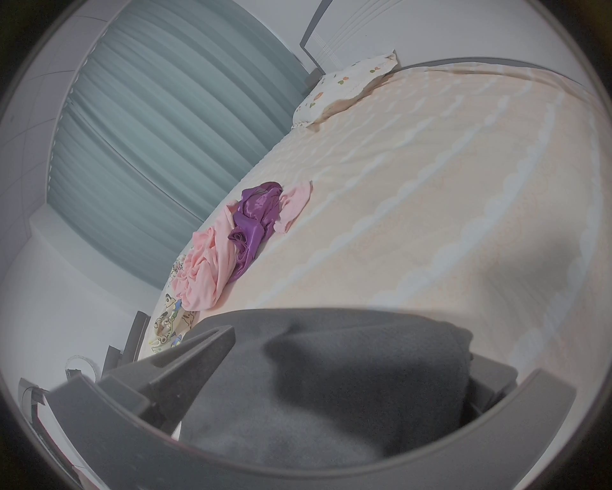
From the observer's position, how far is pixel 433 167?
13.2 centimetres

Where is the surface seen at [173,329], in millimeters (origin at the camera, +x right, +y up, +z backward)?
(-271, -171, -261)

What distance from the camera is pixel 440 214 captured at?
0.351 feet

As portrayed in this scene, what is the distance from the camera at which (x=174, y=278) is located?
0.359m

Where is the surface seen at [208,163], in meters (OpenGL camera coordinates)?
(-0.887, 0.755, -1.290)

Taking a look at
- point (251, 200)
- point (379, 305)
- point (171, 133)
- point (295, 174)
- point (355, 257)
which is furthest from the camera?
point (171, 133)

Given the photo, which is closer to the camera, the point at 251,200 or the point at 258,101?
the point at 251,200

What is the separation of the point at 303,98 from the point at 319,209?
5.024 ft

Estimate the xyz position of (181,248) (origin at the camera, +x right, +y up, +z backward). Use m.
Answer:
(-1.526, -0.038, -1.742)

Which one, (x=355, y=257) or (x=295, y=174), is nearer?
(x=355, y=257)

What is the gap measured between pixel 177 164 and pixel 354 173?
5.688 ft

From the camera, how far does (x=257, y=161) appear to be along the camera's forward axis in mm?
1391

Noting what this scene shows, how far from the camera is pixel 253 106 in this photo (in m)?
1.095

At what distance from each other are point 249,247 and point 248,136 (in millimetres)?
1435

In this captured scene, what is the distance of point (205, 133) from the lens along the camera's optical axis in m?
1.119

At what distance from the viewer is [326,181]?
0.250m

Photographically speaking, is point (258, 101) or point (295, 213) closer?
point (295, 213)

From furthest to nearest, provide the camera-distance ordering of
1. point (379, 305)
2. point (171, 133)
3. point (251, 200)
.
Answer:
point (171, 133)
point (251, 200)
point (379, 305)

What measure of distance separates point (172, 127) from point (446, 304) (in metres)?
1.874

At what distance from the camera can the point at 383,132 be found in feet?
0.747

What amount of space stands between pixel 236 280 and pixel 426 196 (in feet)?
0.936

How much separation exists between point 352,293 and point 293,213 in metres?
0.167

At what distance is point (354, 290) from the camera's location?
0.125 m
